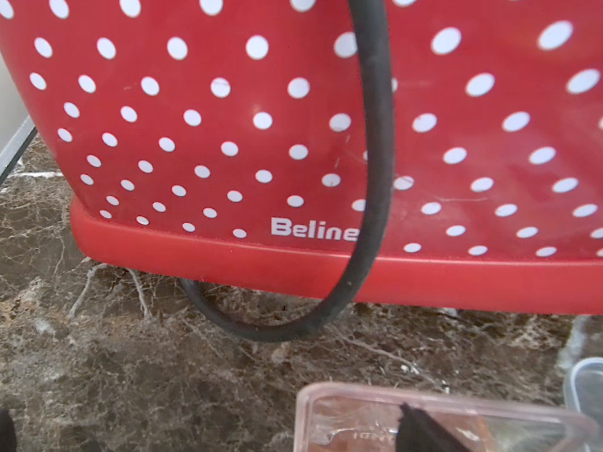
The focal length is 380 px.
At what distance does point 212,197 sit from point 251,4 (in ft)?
0.237

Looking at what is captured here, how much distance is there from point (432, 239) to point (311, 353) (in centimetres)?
7.1

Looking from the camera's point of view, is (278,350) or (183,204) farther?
(278,350)

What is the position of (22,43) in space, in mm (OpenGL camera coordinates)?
(-88, 55, -103)

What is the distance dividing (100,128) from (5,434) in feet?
0.309

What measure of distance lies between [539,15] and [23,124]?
392 mm

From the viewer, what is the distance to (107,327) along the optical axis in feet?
0.606

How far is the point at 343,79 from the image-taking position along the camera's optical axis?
4.46 inches

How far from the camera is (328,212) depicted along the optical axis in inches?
6.13

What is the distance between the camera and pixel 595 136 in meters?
0.132

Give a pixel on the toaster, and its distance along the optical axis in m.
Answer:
(195, 49), 0.105 m

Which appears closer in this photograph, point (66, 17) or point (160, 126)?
point (66, 17)

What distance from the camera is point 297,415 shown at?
0.562 ft

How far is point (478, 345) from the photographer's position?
0.199 m

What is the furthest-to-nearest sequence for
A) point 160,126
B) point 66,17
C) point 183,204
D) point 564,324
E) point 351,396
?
point 564,324 → point 351,396 → point 183,204 → point 160,126 → point 66,17

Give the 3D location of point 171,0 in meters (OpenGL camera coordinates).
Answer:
(-0.034, 0.056, -0.095)

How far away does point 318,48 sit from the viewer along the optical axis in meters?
0.106

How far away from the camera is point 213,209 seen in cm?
15.7
